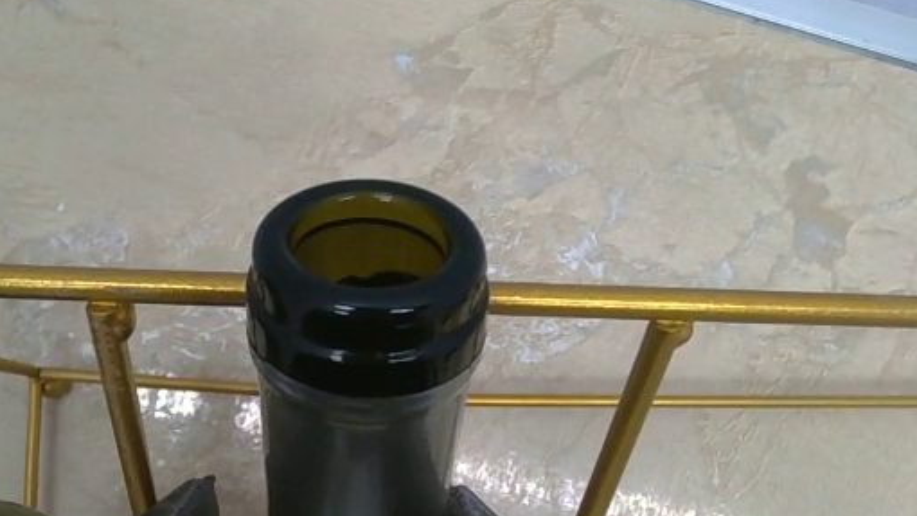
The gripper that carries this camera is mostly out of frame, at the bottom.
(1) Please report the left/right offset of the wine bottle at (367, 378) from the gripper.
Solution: right 0.8 cm
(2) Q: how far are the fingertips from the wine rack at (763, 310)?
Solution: 8.2 cm
